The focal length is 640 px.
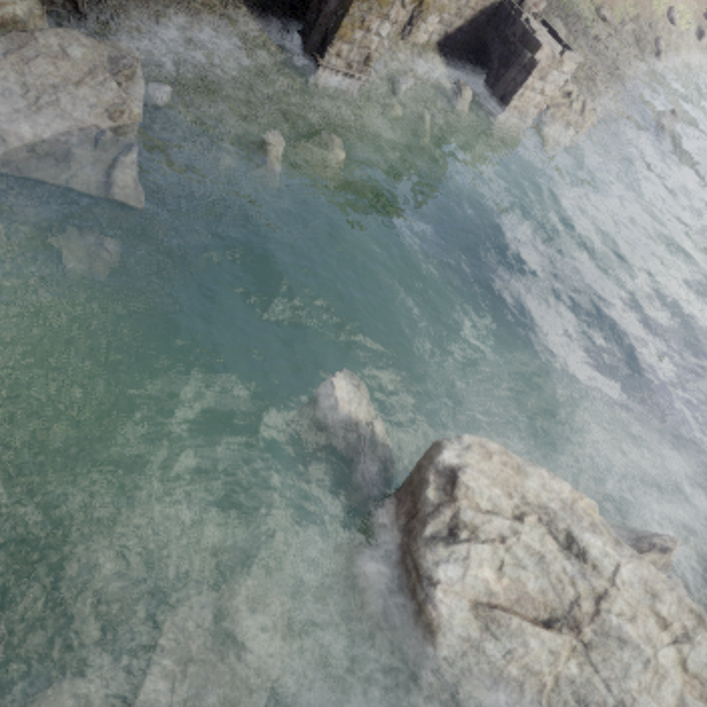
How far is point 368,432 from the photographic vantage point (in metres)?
13.7

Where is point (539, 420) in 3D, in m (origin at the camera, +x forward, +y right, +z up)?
(19.40, 5.24, -2.07)

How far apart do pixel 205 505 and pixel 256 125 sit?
1259cm

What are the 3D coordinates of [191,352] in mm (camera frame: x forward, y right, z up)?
(14329, -3731, -25)

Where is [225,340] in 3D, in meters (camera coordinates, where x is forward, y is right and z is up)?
(15.07, -3.09, 0.25)

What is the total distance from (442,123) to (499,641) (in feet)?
68.3

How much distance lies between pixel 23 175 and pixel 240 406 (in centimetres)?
722

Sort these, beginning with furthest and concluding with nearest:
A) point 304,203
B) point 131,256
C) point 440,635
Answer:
point 304,203, point 131,256, point 440,635

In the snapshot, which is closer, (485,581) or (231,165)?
(485,581)

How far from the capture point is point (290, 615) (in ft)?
37.2

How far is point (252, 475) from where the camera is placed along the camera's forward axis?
13.2m

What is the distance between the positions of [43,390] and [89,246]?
3.87 metres

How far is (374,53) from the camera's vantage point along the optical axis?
76.1ft

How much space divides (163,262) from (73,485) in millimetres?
6333

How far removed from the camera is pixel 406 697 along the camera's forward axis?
1131cm

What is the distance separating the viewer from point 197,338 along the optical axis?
14.7 m

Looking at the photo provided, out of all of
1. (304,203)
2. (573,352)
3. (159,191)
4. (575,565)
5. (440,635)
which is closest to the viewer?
(440,635)

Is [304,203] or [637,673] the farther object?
[304,203]

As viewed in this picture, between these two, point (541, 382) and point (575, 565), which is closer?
point (575, 565)

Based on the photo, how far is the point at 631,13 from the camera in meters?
45.2

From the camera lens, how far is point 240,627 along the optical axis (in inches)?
422

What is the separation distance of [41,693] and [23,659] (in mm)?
639

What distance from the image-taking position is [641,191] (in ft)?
108
